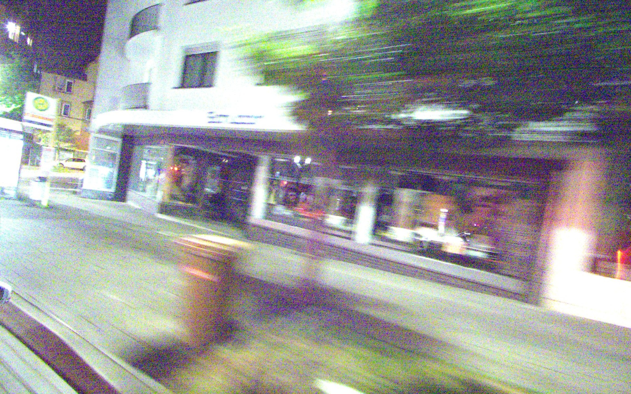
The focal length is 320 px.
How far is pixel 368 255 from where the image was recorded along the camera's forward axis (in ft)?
25.0

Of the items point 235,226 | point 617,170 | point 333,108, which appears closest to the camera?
point 333,108

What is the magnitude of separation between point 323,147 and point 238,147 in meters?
8.45

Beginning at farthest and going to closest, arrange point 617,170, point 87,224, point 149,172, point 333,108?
1. point 149,172
2. point 87,224
3. point 617,170
4. point 333,108

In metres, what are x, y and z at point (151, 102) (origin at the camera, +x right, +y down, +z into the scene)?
(-6.26, -3.77, 12.26)

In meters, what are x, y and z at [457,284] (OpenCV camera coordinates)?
(2.86, 1.54, 6.58)

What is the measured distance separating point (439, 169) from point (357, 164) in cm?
55

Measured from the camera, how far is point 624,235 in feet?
19.1

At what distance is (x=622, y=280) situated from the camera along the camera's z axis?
5473mm

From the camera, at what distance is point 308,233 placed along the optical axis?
8538mm

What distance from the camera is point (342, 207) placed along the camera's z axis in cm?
885

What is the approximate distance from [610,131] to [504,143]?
4.73 ft

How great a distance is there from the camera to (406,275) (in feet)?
23.4

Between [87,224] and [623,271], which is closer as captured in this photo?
[623,271]

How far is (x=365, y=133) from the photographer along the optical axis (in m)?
1.82

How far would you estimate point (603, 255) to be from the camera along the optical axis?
5735mm

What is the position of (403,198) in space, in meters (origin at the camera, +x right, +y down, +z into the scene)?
(2.15, -0.17, 8.07)

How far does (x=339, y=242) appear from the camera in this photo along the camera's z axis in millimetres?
8058

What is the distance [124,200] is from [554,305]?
17259mm

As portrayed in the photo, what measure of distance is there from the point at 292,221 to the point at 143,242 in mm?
3624

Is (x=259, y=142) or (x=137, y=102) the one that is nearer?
(x=259, y=142)

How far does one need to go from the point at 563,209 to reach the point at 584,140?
4021 mm

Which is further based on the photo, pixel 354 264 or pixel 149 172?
pixel 149 172
